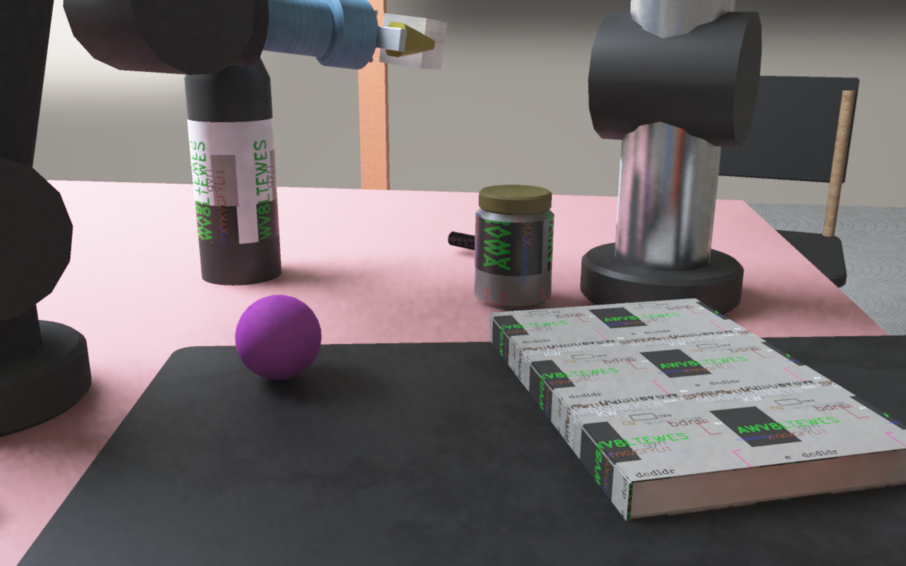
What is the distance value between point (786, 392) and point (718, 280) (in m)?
0.200

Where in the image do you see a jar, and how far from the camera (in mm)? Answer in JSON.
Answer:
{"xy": [514, 247], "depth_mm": 673}

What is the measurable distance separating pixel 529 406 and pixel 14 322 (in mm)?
316

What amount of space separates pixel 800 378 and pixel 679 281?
0.173 metres

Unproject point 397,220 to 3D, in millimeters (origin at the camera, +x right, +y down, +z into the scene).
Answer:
(-70, -79, 1030)

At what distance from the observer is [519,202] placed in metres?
0.665

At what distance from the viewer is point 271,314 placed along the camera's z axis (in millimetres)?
522

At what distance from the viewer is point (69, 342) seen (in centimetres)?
52.1

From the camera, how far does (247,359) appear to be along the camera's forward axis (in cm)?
52.6

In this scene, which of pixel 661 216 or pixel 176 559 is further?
pixel 661 216

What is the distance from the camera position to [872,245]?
3.854 meters

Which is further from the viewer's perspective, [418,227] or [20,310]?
[418,227]

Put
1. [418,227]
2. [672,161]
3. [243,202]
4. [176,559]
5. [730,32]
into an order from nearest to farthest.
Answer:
[176,559] → [730,32] → [672,161] → [243,202] → [418,227]

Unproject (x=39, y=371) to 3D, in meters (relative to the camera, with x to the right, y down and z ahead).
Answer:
(-0.244, 0.052, 0.481)

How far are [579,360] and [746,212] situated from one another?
655 mm

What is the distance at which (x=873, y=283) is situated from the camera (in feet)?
10.718

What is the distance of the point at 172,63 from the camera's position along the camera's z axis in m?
0.561

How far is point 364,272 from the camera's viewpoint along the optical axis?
0.806 metres
